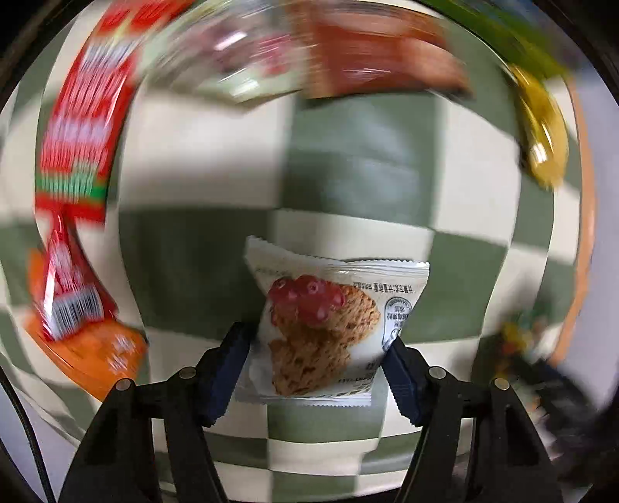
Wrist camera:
So how far away from us is the white cookie packet at (329, 329) in this picture?
3.8 inches
how far is the white cookie packet at (329, 329) from the spot at pixel (231, 360) in real life
1.7 inches
Please report the distance between the lens and the spot at pixel (330, 346).
3.8 inches
Tell me the distance between the spot at pixel (388, 123) and the spot at pixel (330, 346).
3.8 inches
Along the viewing direction, how far away is the spot at pixel (367, 268)?
3.9 inches
For this image, is the spot at pixel (349, 366) less than 2 inches away from the camera? (yes/no)
no
